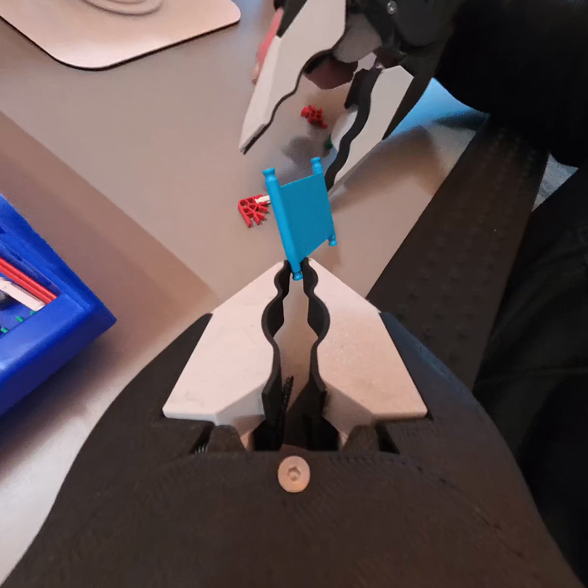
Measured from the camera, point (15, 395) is 113mm away.
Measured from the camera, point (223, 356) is 78mm away.
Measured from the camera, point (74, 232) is 177mm away.
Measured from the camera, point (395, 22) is 156mm away.
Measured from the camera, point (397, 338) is 84mm away.
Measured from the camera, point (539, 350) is 199mm away.
